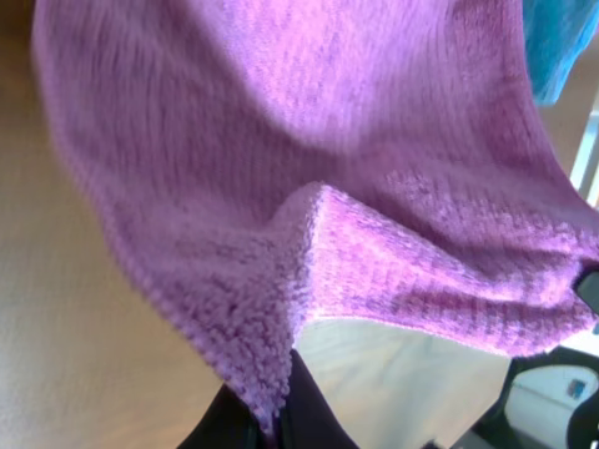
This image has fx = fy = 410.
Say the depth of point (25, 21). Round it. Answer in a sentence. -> The camera is separated from point (25, 21) by 12 centimeters.
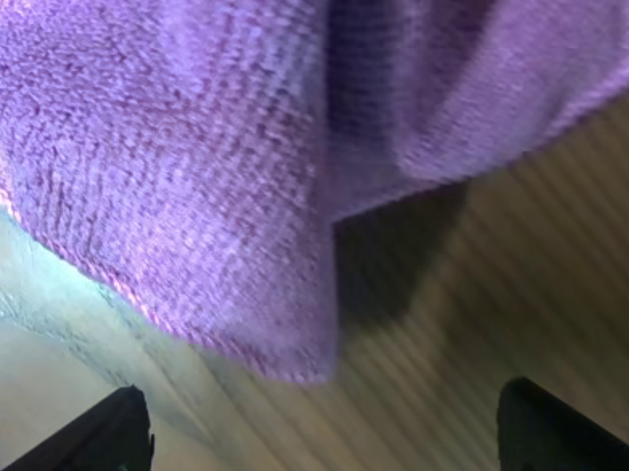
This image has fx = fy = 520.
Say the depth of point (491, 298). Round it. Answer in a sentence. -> The camera is separated from point (491, 298) by 11 centimeters.
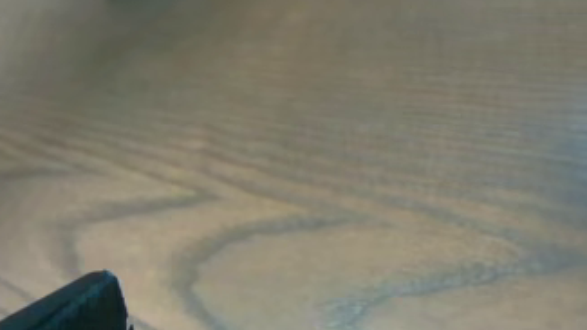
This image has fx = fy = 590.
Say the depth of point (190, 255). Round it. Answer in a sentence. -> The camera is separated from point (190, 255) by 33 centimeters.
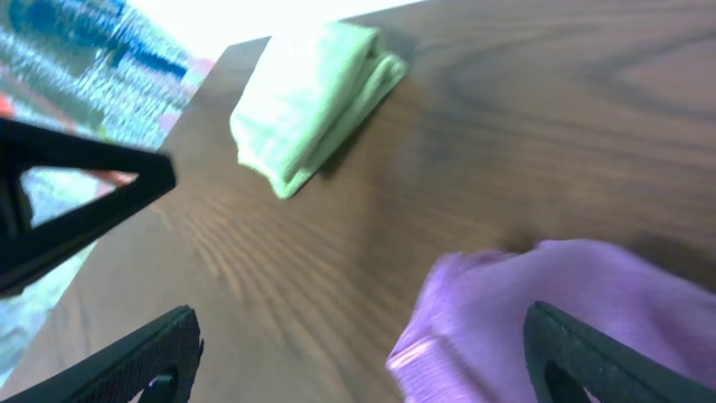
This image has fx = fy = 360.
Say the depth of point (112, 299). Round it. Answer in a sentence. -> The camera is separated from point (112, 299) by 51 centimeters.
